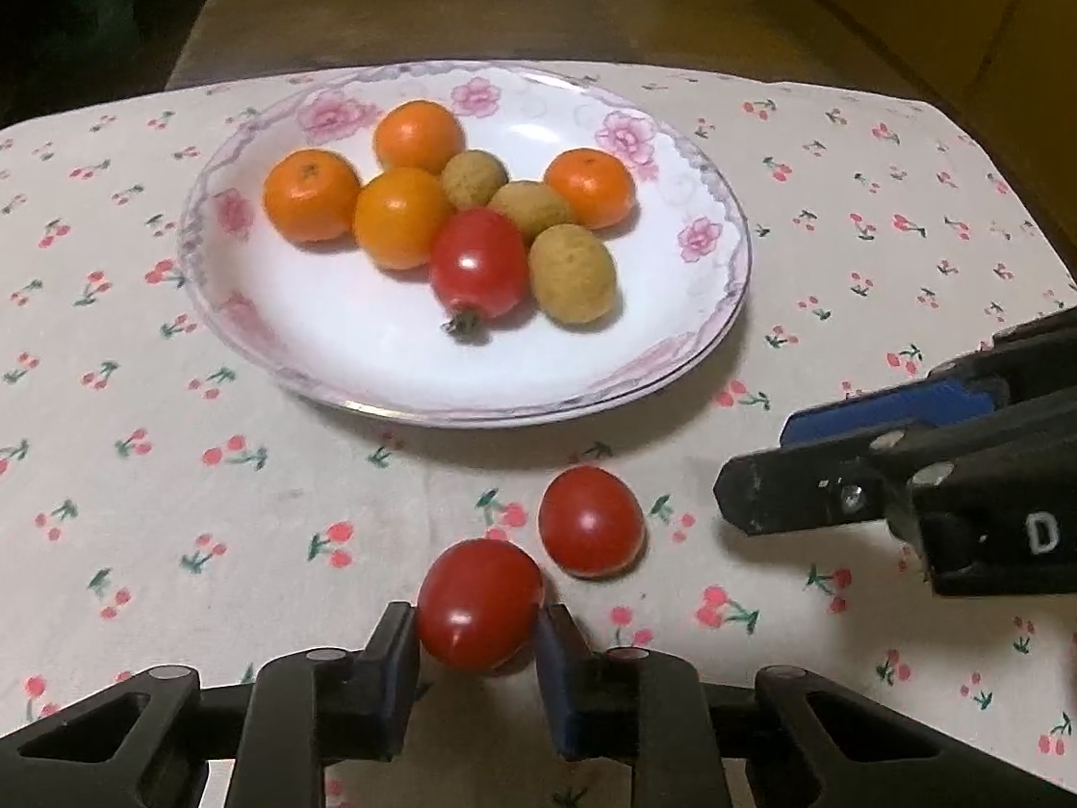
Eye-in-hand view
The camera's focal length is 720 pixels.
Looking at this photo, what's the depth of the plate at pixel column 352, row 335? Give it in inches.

8.7 in

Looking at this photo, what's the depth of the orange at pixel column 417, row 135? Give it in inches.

9.5 in

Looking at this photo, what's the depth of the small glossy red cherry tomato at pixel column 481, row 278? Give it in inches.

8.3 in

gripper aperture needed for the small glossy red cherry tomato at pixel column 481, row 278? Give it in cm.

3.1 cm

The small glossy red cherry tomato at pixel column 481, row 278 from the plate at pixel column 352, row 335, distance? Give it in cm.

4.4 cm

